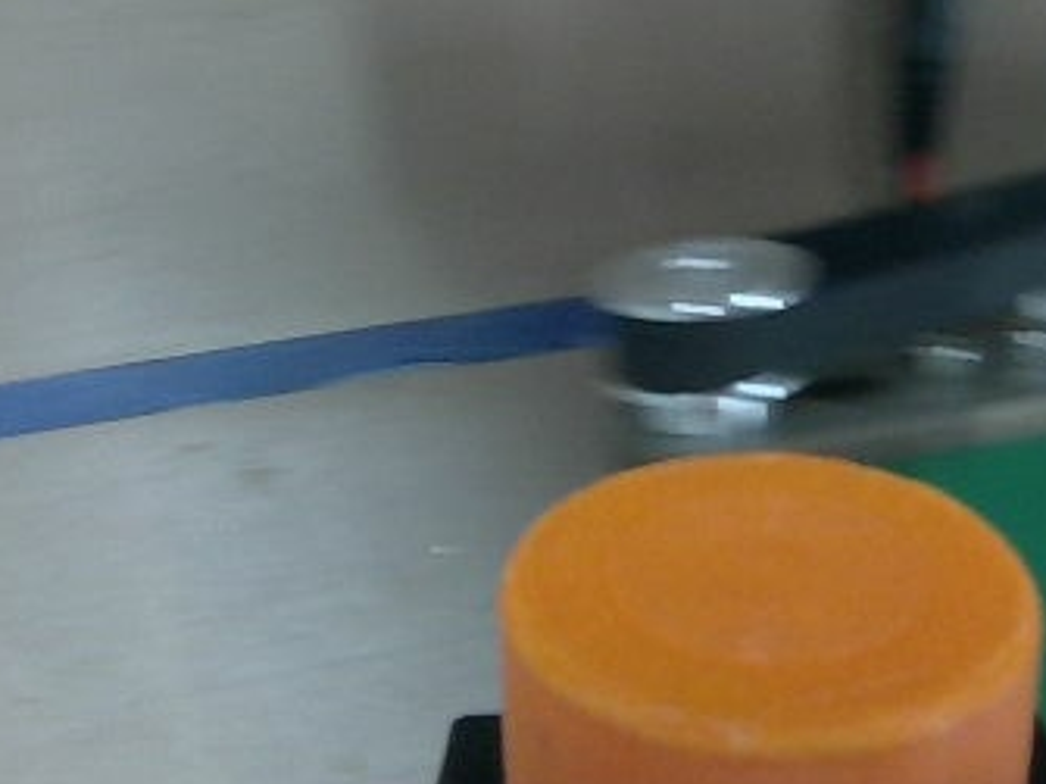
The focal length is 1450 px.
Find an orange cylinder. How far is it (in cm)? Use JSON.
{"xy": [775, 654], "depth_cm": 11.6}
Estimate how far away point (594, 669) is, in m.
0.115
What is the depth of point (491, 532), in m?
0.275
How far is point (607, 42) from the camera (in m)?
0.248
